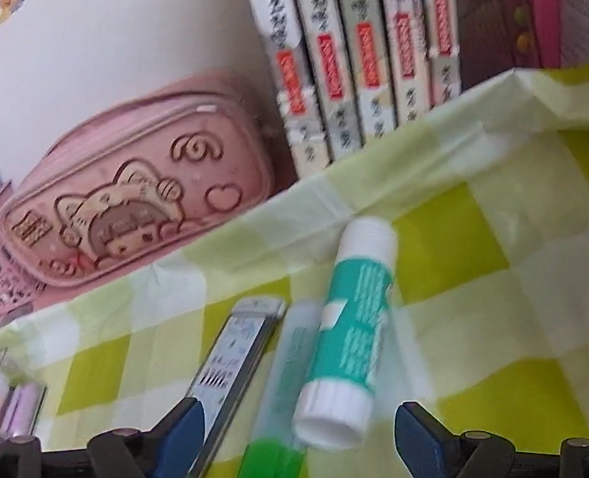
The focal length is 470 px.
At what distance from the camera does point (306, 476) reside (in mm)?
168

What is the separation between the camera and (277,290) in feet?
0.870

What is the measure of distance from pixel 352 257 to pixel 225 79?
0.678 ft

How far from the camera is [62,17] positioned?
1.063ft

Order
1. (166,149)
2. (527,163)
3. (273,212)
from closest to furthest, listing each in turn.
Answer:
(527,163) → (273,212) → (166,149)

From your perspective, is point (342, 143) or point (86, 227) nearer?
point (342, 143)

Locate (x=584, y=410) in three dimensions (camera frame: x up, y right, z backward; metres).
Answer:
(-0.058, 0.105, -0.138)

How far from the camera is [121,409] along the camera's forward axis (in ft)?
0.783

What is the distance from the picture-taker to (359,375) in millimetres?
169

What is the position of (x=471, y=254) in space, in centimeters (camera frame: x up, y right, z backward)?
(-0.6, 8.6, -22.0)

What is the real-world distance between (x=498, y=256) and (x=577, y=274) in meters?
0.042

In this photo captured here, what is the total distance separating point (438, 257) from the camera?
0.748 feet

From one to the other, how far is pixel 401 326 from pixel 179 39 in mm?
282

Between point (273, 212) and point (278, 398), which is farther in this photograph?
point (273, 212)

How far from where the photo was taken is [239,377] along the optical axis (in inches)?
8.58

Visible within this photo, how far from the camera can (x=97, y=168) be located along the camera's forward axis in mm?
307

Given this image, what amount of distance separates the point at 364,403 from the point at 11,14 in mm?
397

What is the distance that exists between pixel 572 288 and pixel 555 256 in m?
0.021

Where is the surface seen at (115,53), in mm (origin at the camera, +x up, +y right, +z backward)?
(157, -146, -349)

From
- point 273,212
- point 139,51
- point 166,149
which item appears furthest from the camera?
point 139,51

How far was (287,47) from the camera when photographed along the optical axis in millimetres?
199

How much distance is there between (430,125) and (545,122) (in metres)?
0.055

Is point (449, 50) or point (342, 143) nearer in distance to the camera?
point (449, 50)
